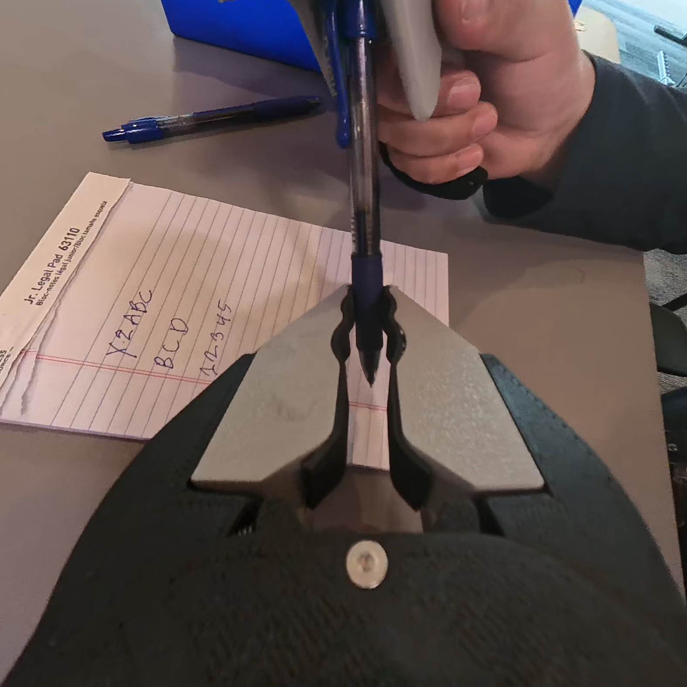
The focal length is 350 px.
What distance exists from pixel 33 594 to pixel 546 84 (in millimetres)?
272

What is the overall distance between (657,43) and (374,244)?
3984 millimetres

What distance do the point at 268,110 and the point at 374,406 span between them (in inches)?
8.12

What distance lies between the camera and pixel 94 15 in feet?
0.825

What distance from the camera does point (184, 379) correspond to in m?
0.161

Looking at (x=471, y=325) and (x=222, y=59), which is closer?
(x=471, y=325)

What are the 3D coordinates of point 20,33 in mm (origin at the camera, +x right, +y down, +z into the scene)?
(-210, -204, 232)

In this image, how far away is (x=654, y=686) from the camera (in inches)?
1.58

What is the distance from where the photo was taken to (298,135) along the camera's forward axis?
236 mm

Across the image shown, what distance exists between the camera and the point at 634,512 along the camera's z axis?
0.193ft

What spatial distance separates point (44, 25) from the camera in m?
0.238

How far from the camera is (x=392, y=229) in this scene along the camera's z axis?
0.216m

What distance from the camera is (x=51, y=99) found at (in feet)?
0.701

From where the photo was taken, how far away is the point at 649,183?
205 millimetres

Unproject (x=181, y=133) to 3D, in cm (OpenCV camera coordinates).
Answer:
(-10.0, -13.2, 21.8)

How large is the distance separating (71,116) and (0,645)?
0.815 ft

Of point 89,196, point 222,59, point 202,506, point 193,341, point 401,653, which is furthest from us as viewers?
point 222,59

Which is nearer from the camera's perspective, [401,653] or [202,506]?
[401,653]

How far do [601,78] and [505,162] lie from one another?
0.073 metres

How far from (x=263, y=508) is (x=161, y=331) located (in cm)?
13.0

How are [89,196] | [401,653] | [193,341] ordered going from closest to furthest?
[401,653] < [193,341] < [89,196]

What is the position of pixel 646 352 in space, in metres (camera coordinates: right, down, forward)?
(0.191, 0.005, 0.208)

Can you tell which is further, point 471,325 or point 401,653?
point 471,325
